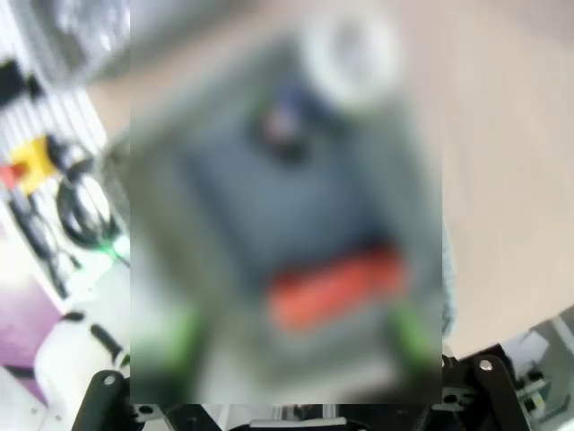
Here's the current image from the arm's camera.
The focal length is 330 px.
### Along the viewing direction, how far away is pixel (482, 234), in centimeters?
30.3 centimeters

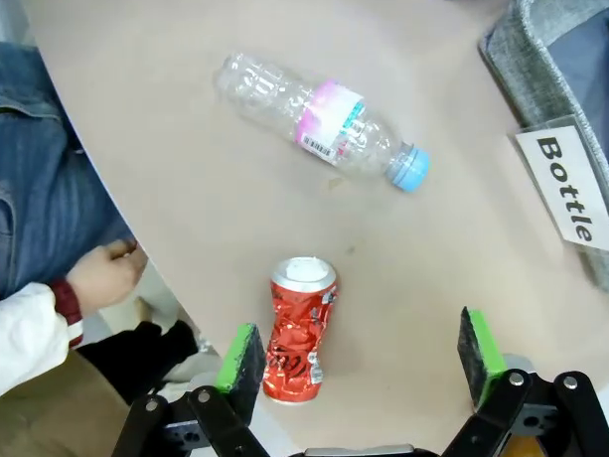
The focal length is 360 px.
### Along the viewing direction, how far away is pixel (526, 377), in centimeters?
8.7 centimeters

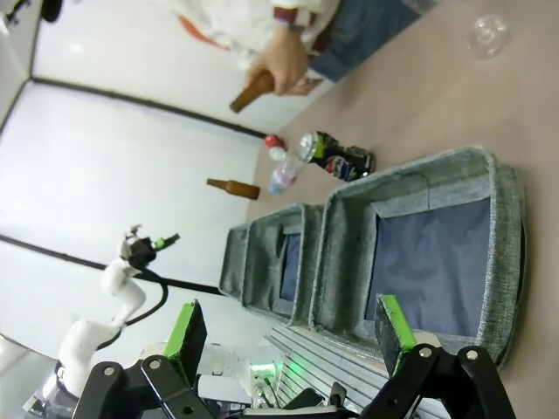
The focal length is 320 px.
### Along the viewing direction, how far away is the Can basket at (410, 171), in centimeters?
35.7 centimeters

